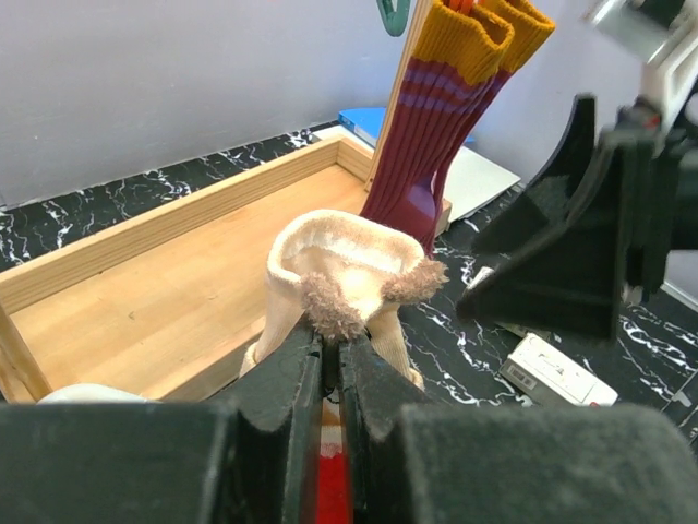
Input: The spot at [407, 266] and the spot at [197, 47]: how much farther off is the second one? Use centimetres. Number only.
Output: 52.7
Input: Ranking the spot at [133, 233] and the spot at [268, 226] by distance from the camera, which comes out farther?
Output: spot at [268, 226]
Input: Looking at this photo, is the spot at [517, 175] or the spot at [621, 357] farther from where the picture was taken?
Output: spot at [517, 175]
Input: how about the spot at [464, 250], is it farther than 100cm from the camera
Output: No
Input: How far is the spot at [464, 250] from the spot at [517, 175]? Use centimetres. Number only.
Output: 29.1
